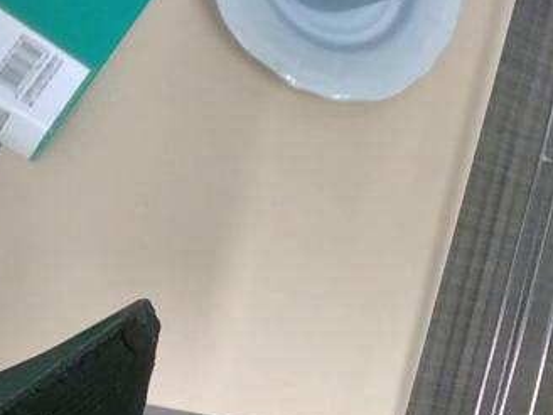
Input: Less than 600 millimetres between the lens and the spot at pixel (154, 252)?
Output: yes
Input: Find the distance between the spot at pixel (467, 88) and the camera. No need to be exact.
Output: roughly 384 millimetres
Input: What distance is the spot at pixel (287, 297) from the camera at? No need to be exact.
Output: roughly 352 millimetres
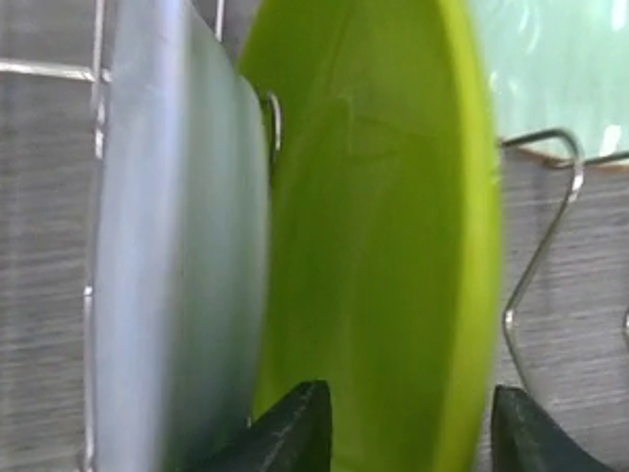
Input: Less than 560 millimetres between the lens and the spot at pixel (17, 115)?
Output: yes
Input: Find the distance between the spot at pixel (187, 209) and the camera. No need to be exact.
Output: roughly 128 millimetres
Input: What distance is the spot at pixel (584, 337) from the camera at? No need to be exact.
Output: roughly 250 millimetres
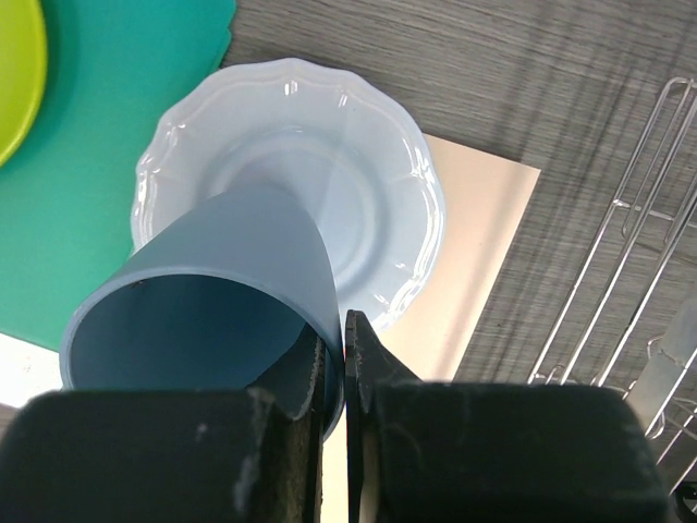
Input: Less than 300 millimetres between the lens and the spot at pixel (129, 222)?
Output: yes
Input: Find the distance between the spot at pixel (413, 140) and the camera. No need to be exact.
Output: roughly 195 millimetres
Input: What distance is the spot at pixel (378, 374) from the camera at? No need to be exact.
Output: roughly 88 millimetres
